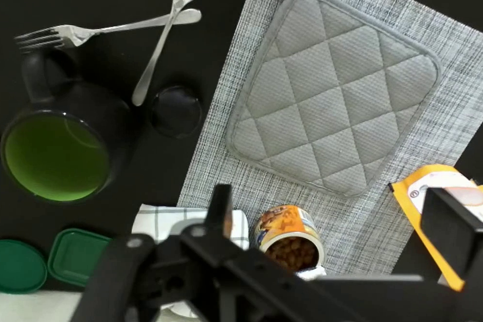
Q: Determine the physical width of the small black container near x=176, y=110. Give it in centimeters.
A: 5.2 cm
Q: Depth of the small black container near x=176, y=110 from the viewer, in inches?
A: 14.3 in
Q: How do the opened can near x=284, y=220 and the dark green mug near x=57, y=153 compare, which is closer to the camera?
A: the dark green mug
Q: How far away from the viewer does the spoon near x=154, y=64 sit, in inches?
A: 14.9 in
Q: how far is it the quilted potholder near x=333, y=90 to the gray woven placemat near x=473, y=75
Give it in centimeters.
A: 16.8 cm
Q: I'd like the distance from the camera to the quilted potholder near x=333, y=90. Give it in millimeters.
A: 402 mm
